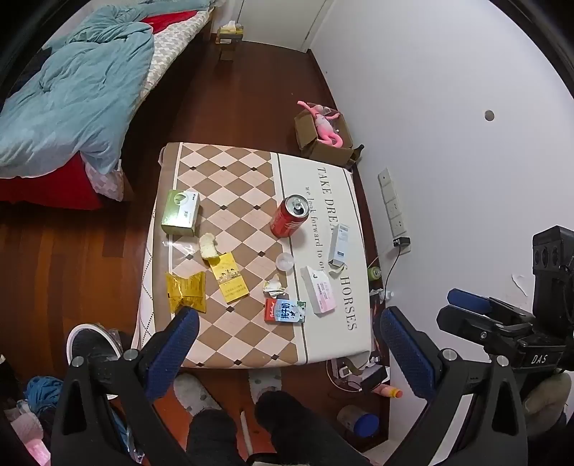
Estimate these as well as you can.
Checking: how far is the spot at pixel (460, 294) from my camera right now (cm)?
around 19.2 centimeters
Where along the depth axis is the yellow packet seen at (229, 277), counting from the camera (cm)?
around 45.1 centimeters
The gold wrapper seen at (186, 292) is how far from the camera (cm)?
around 38.7 centimeters
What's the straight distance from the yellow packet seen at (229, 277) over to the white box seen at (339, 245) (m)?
around 0.276 meters
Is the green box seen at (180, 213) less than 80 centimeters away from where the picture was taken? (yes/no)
yes
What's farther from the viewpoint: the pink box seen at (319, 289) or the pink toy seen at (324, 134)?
the pink toy
